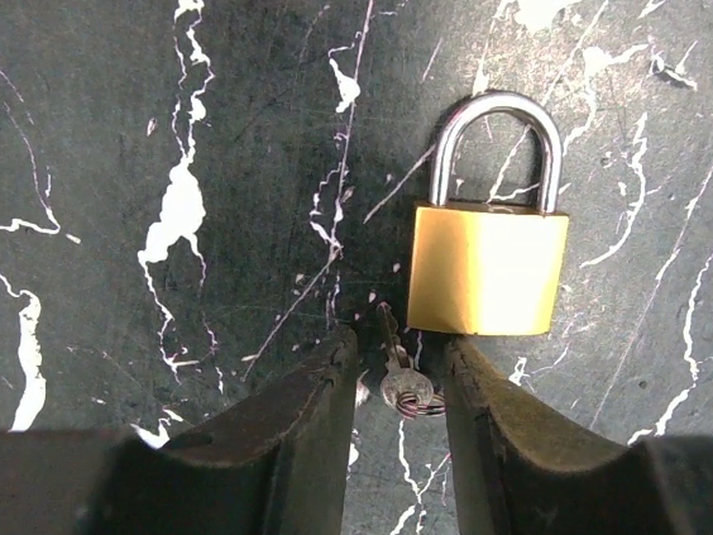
[request] How should the gripper move laterally to line up with the brass padlock: to the right or to the left?
[reply] Right
[request] Considering only the image's vertical axis, to reach the steel shackle, which way does the brass padlock need to move?
[reply] Up
[request] Based on this photo, does the end effector appear right of the steel shackle? (Y/N)
[reply] N
